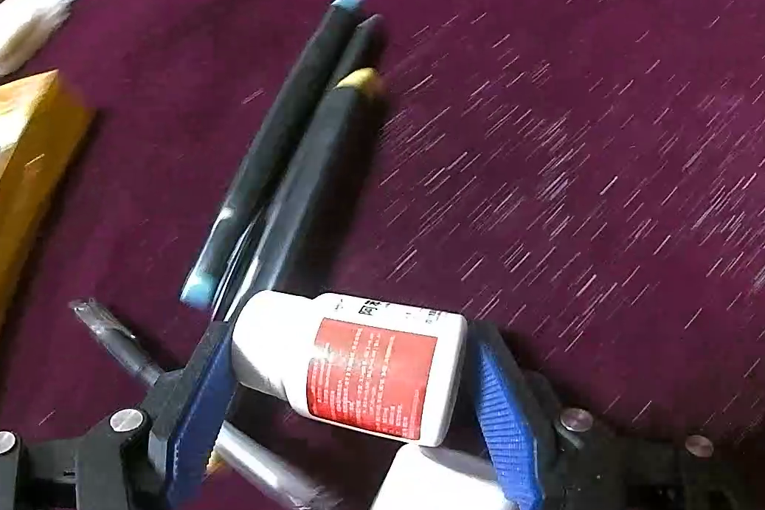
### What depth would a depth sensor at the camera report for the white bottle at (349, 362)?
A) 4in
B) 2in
A

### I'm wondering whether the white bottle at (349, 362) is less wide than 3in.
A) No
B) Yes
B

